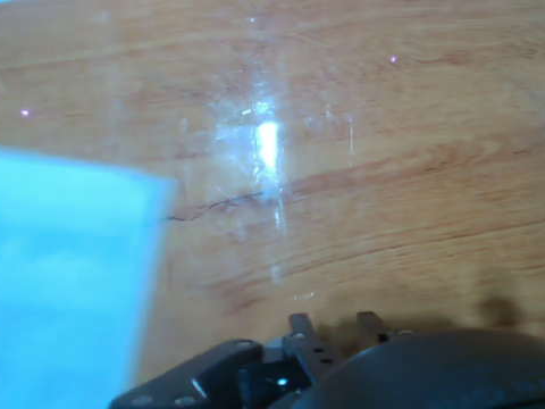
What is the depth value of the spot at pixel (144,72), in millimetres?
It's about 463mm away.
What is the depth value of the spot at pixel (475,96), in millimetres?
It's about 452mm away.
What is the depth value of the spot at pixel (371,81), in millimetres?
It's about 455mm away.
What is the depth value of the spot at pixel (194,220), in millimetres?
It's about 459mm away.
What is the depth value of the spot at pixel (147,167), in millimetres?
It's about 461mm away.
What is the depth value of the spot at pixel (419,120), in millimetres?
It's about 453mm away.
